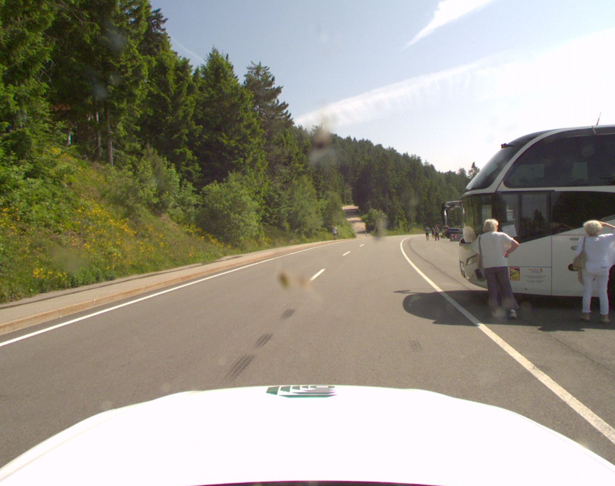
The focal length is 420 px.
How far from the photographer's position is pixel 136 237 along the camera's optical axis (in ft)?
57.7

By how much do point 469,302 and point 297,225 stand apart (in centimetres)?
3864

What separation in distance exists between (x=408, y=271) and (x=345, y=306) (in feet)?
23.2

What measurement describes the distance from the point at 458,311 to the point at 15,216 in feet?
41.6

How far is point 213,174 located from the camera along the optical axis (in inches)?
1344

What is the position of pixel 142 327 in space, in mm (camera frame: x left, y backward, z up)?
(2657, -6670, -1322)

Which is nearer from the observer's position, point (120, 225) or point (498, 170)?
point (498, 170)

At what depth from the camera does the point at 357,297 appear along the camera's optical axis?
30.2ft

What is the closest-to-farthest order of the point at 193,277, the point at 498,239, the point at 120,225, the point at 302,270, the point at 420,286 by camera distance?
the point at 498,239, the point at 420,286, the point at 193,277, the point at 302,270, the point at 120,225

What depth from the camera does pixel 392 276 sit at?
1312 cm

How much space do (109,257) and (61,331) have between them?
7465 mm

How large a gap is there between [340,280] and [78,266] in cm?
761

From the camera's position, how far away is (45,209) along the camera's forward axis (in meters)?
14.0

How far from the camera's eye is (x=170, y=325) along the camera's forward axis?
6.64 meters

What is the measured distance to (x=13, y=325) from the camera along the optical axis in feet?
21.5

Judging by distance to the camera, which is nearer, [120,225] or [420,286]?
[420,286]

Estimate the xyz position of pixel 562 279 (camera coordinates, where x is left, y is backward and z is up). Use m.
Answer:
(-4.67, -7.89, -0.65)

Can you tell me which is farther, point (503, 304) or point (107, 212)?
point (107, 212)

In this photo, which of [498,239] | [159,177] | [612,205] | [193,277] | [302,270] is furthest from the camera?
[159,177]

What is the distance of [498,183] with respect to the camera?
805cm

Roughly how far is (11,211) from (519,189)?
13702 millimetres

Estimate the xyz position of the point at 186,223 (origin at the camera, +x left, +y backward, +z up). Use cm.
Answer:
(752, -2568, 120)

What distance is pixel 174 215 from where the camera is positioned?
2575 centimetres
